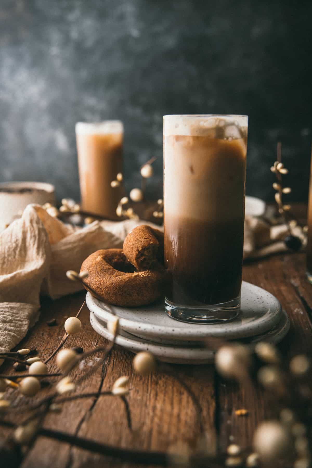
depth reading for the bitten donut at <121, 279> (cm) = 49.3
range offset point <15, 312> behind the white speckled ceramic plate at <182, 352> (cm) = 7.6
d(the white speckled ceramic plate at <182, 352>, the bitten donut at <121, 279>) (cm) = 8.1
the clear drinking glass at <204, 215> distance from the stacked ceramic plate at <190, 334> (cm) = 8.8
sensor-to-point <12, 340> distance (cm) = 48.6
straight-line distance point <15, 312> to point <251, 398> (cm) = 20.5
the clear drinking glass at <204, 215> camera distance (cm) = 47.0
